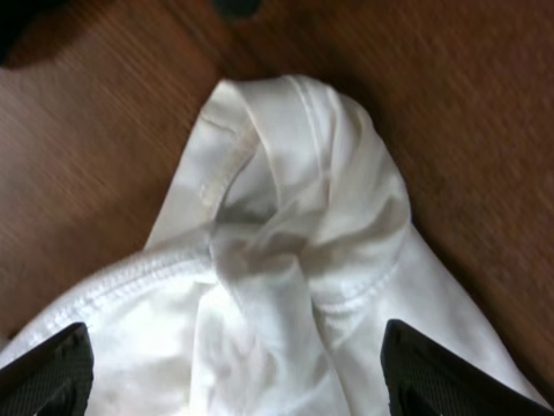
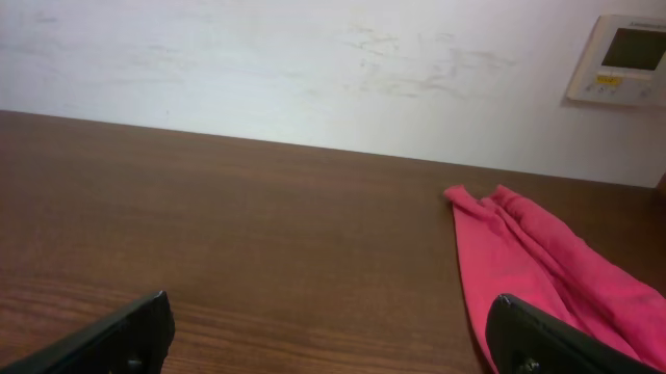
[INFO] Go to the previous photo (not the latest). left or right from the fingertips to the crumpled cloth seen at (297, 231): Right
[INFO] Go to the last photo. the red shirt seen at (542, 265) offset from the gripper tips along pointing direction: 23.3cm
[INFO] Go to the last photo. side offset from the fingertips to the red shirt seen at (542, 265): Right by 23.6cm
